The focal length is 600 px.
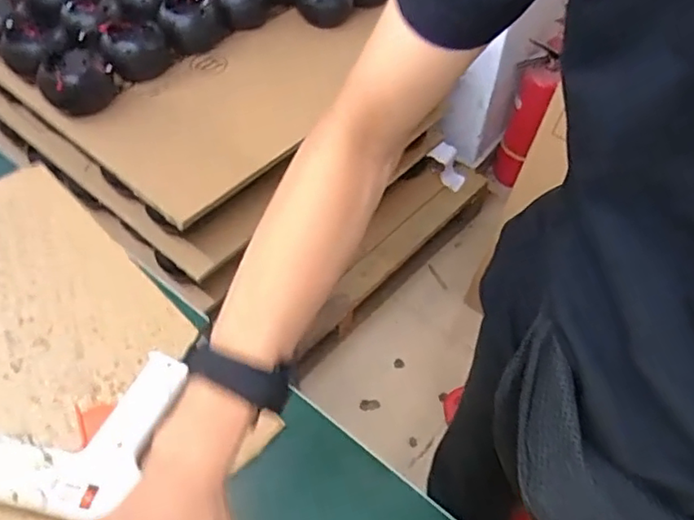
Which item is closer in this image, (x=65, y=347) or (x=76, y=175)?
(x=65, y=347)

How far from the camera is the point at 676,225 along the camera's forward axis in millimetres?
283

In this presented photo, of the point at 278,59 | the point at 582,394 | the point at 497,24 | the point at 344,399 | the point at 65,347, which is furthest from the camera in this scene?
the point at 344,399

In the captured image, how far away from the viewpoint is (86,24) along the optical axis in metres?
1.178

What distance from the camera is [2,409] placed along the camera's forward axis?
592 millimetres

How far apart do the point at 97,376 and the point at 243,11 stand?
924 mm

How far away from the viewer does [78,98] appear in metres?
1.169

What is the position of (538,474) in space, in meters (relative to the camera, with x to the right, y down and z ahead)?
(0.122, 0.137, 0.387)

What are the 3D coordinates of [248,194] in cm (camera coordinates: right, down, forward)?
(-17.9, -11.8, 107.9)

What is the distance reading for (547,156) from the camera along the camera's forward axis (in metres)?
1.191

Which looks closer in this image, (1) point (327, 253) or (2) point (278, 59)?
(1) point (327, 253)

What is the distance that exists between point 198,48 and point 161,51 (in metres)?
0.124

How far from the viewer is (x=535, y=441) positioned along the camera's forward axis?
39.3 centimetres

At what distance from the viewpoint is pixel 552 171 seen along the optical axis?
1180 millimetres

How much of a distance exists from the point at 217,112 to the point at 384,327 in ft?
2.183

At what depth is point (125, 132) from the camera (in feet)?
3.722

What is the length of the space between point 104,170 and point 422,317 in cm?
84.3

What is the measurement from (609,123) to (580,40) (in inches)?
1.58

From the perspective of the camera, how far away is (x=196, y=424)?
0.373 metres

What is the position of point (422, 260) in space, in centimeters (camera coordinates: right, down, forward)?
(19.8, -0.1, 157.2)

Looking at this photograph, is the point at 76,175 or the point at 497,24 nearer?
the point at 497,24

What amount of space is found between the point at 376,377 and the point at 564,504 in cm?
107.3

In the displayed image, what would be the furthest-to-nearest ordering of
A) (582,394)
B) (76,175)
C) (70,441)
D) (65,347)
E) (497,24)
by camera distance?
(76,175), (65,347), (70,441), (582,394), (497,24)
